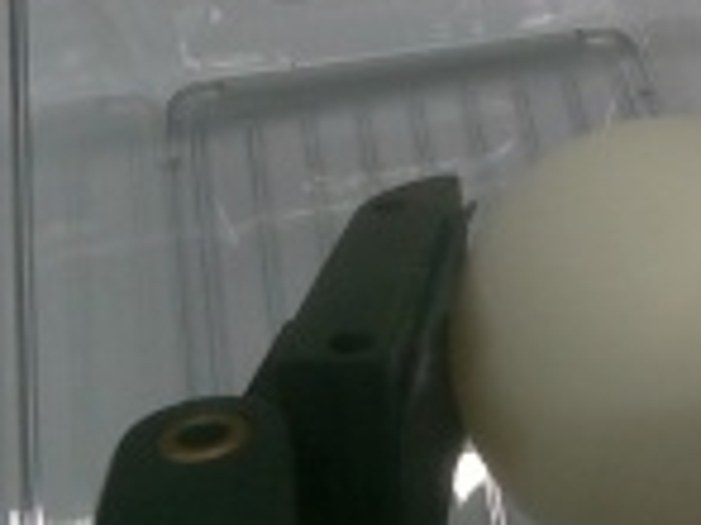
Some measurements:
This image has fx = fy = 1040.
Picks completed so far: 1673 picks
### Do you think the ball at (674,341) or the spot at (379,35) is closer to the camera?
That would be the ball at (674,341).

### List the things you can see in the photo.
A dark gripper finger, a rounded cream-white object and a clear plastic tray or container with ridges are in view.

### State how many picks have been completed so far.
1673 picks have been completed so far.

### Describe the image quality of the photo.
Blurry and low-resolution

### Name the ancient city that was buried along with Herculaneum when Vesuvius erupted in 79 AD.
Pompeii

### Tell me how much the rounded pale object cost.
I can't tell its price from a photo.

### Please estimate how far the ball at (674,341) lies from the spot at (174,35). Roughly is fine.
Approximately 135 millimetres.

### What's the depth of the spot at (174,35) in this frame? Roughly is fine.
193 millimetres.

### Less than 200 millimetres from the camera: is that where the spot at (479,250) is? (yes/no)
Yes.

